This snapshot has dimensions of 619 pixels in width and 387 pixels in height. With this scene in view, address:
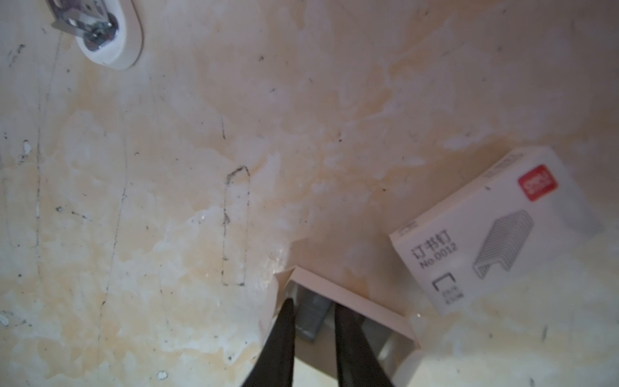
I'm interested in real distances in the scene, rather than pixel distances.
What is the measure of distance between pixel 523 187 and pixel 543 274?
0.140 feet

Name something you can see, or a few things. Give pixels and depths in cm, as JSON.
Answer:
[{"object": "small white tray", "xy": [355, 302], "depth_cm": 9.2}]

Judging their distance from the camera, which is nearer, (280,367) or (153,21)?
(280,367)

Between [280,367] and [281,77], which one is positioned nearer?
[280,367]

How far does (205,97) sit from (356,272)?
0.100m

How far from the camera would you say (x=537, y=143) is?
0.078 meters

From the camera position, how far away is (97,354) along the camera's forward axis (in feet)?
0.440

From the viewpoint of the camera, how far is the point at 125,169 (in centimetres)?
11.1

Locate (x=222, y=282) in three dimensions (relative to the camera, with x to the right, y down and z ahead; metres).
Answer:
(-0.046, 0.044, 0.110)

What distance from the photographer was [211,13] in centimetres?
9.2

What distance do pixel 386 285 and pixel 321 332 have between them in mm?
35

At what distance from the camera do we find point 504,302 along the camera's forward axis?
0.088 m

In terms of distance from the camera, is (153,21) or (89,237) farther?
(89,237)

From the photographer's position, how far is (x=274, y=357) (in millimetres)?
64

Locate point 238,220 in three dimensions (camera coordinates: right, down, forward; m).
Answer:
(-0.036, 0.014, 0.103)

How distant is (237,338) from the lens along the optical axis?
11.3cm

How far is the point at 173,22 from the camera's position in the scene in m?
0.095

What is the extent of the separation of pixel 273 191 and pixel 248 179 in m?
0.013
